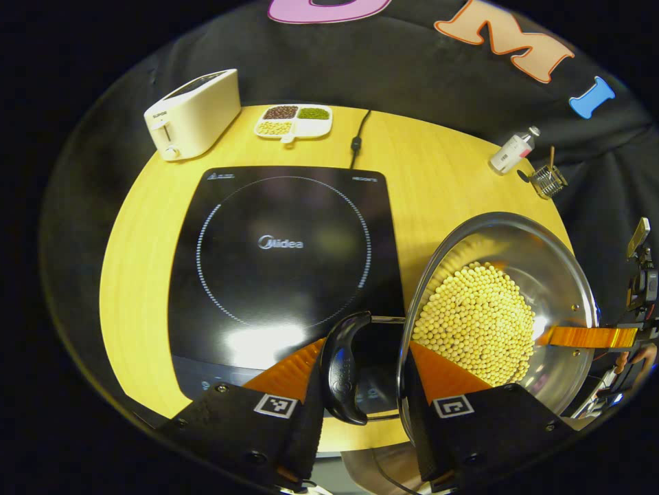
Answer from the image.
depth order the point at [533, 163] vs the point at [207, 166] - farther = point at [533, 163]
depth to the point at [465, 201] (inches) = 14.1
distance between the point at [443, 267] and the point at [236, 323] (inches) = 8.4
